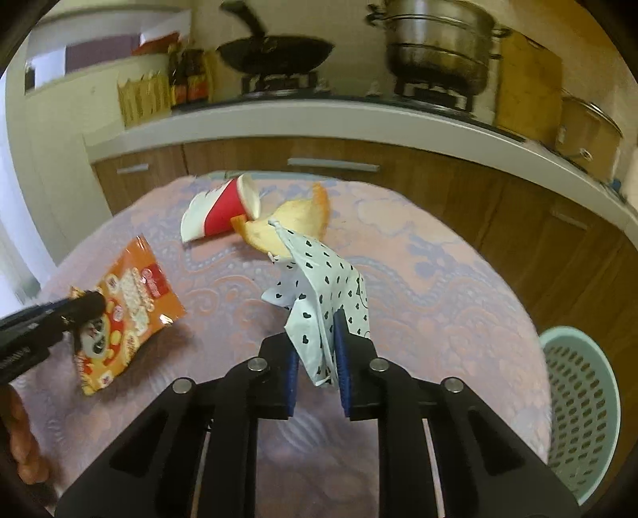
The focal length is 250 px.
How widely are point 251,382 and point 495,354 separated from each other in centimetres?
17.6

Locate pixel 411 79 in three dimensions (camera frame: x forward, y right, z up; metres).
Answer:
(0.449, 0.228, 0.442)

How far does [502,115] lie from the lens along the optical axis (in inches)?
23.08

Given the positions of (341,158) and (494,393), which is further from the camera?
(341,158)

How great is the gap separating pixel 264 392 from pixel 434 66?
0.618 meters

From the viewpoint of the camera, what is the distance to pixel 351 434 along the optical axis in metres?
0.113

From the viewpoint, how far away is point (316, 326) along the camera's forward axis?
10.3cm

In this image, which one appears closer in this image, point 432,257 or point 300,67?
point 432,257

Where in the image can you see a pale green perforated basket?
(578, 403)

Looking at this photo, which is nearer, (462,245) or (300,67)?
(462,245)

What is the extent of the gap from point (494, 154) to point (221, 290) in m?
0.409

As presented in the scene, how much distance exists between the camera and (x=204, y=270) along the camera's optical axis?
20.5 centimetres

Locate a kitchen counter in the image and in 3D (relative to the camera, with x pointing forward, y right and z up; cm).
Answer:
[359,120], at (30.8, 5.9, 20.0)

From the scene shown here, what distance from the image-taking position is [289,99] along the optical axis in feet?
1.223

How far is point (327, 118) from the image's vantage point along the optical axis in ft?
1.038

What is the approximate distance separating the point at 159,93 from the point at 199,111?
17.56 inches

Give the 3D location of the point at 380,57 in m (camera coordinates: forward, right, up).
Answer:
(0.625, 0.220, 0.709)

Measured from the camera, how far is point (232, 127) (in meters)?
0.348

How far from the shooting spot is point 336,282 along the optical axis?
0.121m
